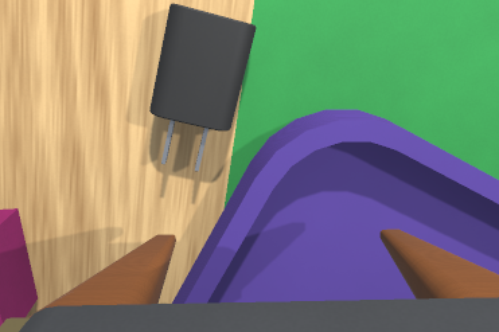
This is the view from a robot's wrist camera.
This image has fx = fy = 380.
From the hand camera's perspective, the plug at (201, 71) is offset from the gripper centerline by 5.5 cm up.
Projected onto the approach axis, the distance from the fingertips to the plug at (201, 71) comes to 1.1 cm.
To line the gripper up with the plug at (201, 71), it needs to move 2.6 cm to the left.
